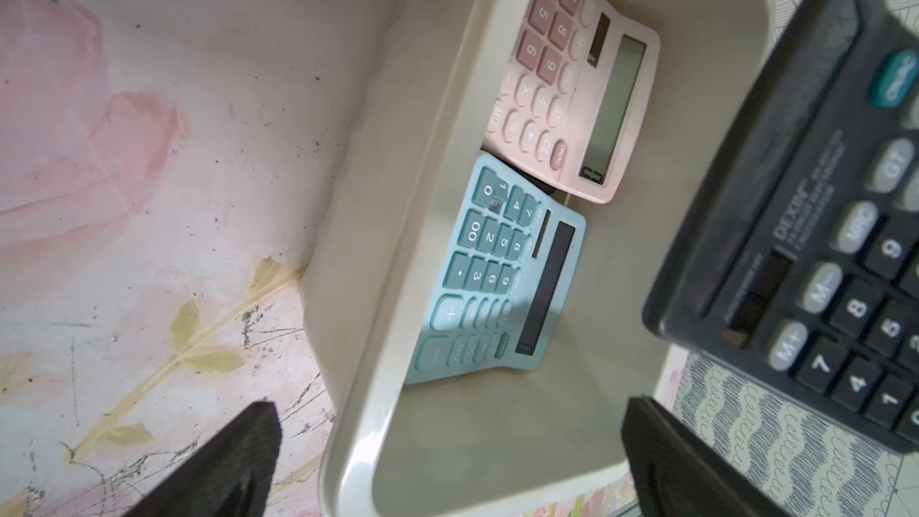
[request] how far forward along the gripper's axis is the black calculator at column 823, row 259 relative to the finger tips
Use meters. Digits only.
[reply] 0.040
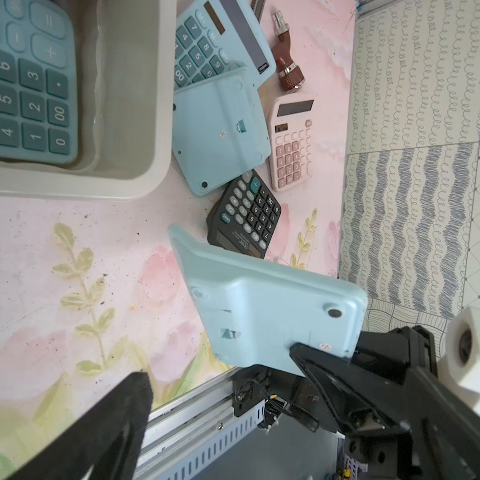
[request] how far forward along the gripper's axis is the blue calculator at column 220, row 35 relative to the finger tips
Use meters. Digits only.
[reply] 0.347
